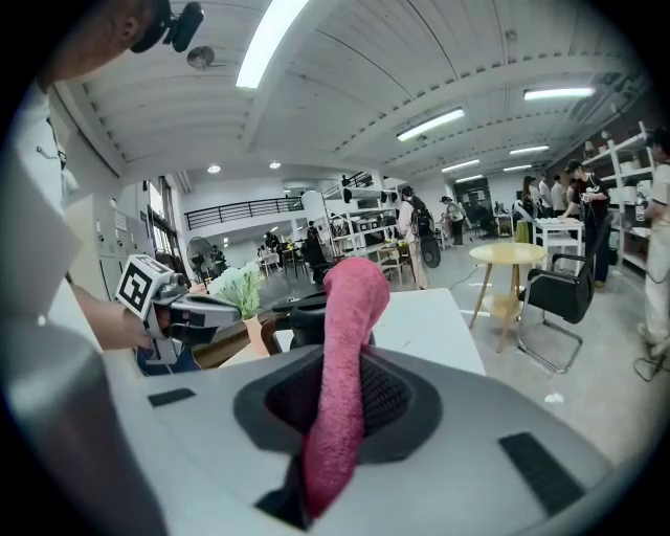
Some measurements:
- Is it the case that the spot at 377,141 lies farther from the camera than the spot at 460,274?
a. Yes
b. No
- a
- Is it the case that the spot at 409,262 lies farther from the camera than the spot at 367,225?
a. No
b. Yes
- a
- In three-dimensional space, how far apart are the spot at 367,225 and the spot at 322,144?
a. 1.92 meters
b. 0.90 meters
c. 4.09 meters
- a
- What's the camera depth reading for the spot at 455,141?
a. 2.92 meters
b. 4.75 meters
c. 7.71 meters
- a
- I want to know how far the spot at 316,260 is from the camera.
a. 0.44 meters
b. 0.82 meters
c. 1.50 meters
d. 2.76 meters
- d
